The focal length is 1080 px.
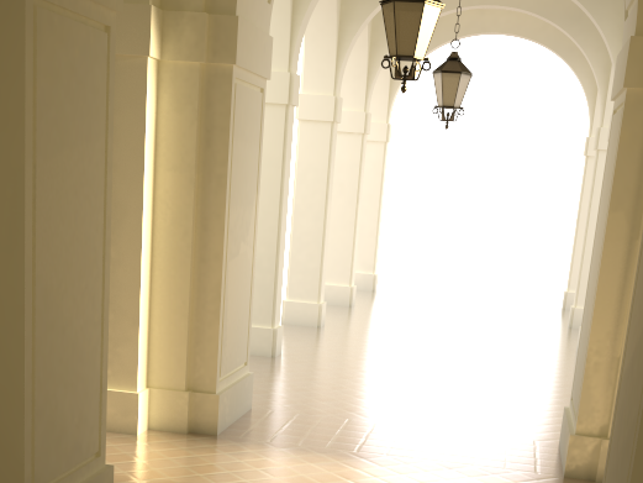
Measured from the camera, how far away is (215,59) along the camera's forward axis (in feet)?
35.5

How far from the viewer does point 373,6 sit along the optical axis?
19.6 meters

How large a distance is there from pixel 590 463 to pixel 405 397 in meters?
3.86

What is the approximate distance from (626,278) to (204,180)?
13.5 ft

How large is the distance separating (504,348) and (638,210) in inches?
356

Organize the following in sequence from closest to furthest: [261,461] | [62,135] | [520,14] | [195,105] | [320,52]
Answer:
[62,135] < [261,461] < [195,105] < [320,52] < [520,14]

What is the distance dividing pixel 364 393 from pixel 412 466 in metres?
3.60

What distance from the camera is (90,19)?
737 cm

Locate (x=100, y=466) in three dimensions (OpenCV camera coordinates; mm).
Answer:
(-1639, 1630, 7838)

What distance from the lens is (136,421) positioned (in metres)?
10.7

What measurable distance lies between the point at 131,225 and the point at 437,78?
4.88m

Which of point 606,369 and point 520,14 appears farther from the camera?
point 520,14

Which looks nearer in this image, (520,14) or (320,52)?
(320,52)

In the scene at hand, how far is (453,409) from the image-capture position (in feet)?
43.6

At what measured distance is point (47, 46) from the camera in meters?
6.70

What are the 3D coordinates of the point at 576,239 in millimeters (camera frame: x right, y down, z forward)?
(6089, -14, 26625)

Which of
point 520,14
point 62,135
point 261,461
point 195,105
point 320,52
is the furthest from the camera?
point 520,14

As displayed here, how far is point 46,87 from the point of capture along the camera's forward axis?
264 inches

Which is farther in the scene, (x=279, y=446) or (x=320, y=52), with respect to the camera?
(x=320, y=52)

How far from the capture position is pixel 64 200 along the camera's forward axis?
702 cm

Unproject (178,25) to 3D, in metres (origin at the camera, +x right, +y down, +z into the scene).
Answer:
(-1.34, -1.95, 10.76)

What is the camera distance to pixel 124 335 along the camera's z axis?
10.7 metres

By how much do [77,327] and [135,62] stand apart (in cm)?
393
